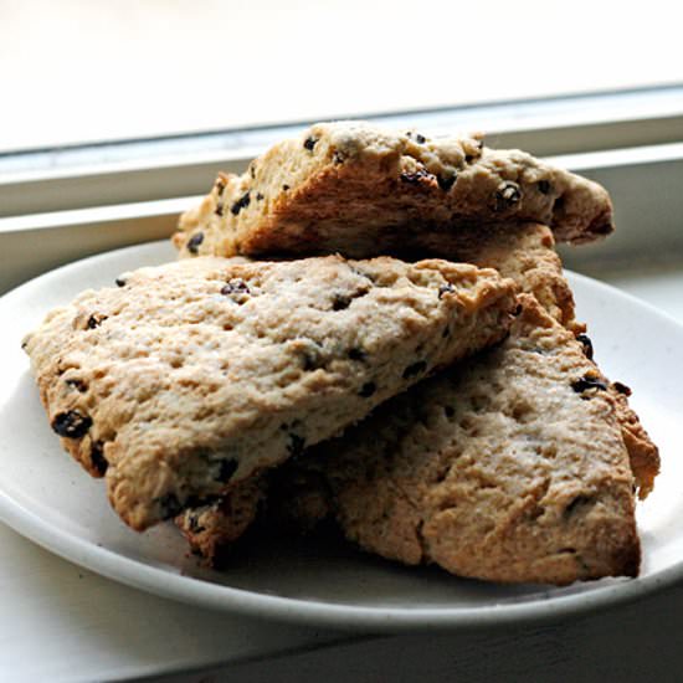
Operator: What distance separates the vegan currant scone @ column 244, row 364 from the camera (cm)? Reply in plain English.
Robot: The distance from the camera to the vegan currant scone @ column 244, row 364 is 31.5 centimetres.
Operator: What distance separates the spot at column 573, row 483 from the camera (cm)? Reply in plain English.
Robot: The distance from the camera to the spot at column 573, row 483 is 31.1 centimetres.
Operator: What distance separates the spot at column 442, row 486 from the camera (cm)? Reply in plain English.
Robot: The distance from the camera to the spot at column 442, row 486 is 31.8 centimetres.
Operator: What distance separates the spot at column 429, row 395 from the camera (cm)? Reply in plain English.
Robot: The distance from the camera to the spot at column 429, row 395 is 33.6 centimetres.
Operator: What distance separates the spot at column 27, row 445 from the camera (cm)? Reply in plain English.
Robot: The distance from the camera to the spot at column 27, row 445 is 35.1 centimetres.
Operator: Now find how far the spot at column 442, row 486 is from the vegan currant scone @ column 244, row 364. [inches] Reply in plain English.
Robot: The vector from the vegan currant scone @ column 244, row 364 to the spot at column 442, row 486 has a length of 2.0 inches.
